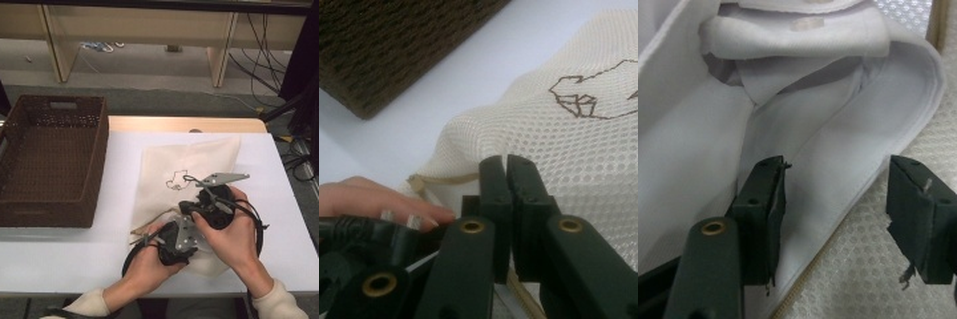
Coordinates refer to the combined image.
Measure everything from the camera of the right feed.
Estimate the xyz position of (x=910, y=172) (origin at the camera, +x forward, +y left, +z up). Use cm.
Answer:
(8.8, -3.6, -0.4)

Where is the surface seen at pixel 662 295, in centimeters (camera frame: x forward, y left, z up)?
(6.5, 3.0, -3.0)

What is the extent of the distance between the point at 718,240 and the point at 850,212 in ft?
0.236

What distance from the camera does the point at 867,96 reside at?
0.432ft

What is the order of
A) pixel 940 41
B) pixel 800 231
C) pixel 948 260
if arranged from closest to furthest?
pixel 948 260, pixel 800 231, pixel 940 41

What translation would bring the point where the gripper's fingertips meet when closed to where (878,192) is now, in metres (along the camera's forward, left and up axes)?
(0.017, -0.020, -0.007)

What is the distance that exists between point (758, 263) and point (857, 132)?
0.250 ft

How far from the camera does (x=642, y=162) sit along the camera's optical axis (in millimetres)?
99

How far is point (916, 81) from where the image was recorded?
12.1 cm

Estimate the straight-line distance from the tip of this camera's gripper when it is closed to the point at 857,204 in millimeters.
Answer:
22

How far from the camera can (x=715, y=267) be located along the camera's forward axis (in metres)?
0.059

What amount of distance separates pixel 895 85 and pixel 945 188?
0.063 m

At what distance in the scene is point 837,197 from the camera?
0.398 feet

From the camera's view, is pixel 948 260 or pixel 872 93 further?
pixel 872 93

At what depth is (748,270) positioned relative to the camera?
0.080 m

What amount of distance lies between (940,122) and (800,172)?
0.076 meters

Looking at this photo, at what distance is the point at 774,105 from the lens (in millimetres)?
126

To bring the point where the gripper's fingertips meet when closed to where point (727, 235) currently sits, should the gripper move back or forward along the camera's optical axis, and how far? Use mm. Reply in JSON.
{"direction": "back", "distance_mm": 45}

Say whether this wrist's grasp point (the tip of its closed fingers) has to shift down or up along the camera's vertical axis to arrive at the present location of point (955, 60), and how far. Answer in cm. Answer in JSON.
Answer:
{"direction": "up", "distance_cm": 6.1}

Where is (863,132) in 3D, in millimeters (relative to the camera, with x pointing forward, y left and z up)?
(130, -30, 12)

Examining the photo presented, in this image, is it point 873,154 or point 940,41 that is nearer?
point 873,154

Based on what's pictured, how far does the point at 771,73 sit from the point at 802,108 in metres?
0.031

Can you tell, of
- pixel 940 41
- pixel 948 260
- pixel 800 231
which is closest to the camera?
pixel 948 260

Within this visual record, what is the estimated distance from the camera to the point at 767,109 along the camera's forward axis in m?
0.127

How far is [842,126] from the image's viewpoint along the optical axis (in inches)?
5.20

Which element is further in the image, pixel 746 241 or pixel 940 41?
pixel 940 41

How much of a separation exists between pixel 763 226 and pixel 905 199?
0.143 ft
